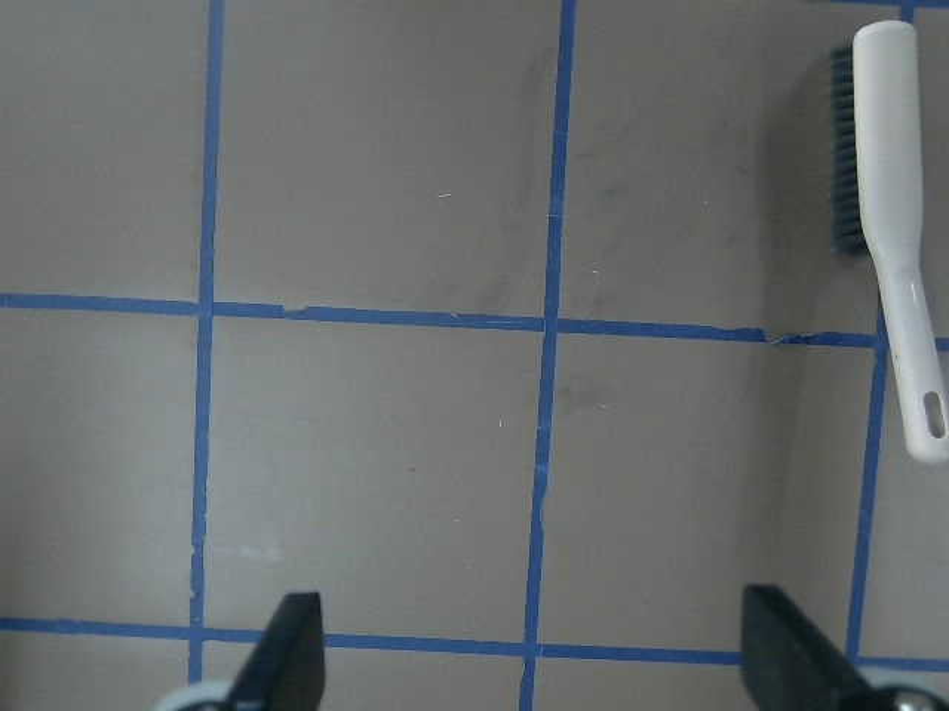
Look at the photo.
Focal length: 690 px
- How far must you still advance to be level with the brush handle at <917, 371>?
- 0.262 m
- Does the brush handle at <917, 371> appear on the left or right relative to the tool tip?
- right
